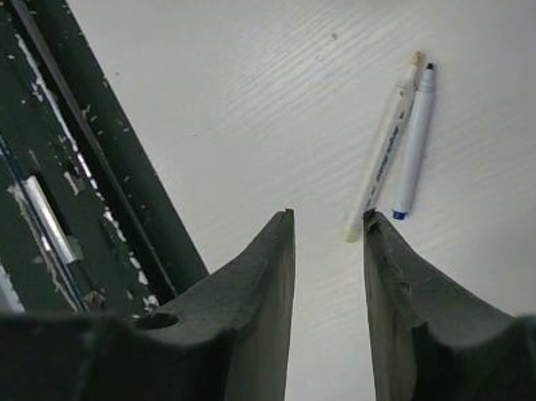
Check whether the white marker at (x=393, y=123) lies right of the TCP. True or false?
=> True
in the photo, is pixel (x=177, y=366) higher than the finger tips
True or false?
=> False
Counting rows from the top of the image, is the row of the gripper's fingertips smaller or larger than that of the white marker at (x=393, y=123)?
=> Larger
